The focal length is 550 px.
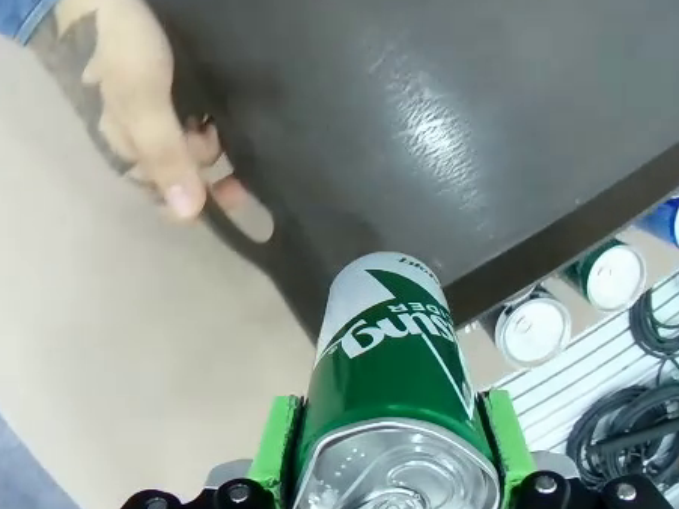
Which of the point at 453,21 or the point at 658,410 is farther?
the point at 658,410

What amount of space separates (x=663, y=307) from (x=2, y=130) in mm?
839

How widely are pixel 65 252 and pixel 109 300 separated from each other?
6.4cm

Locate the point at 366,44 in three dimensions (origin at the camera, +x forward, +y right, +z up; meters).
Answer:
(0.313, 0.017, 0.126)

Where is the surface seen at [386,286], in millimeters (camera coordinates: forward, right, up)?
(180, 15, -11)

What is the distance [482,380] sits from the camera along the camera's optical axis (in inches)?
21.25

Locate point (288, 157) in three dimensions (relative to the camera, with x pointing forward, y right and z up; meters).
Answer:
(0.326, -0.031, 0.059)

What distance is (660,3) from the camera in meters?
0.313

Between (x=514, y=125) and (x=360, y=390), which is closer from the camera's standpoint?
(x=360, y=390)

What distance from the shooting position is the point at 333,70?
316 millimetres

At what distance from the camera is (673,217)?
1.156 feet

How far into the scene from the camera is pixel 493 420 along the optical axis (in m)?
0.125

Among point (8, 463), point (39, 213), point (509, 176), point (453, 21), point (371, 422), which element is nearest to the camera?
point (371, 422)

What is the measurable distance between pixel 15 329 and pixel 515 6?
0.545 m

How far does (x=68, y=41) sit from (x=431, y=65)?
0.208 metres

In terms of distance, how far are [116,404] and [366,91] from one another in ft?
1.365

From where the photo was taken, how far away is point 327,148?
32.7cm

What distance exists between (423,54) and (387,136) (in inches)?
2.18

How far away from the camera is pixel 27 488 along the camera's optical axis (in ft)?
5.273

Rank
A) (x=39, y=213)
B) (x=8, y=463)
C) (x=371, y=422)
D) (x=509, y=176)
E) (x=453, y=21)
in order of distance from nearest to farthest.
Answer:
(x=371, y=422), (x=453, y=21), (x=509, y=176), (x=39, y=213), (x=8, y=463)

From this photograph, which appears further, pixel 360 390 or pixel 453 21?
pixel 453 21

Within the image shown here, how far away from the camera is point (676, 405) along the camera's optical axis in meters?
0.716

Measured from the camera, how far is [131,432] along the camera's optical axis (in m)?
0.541
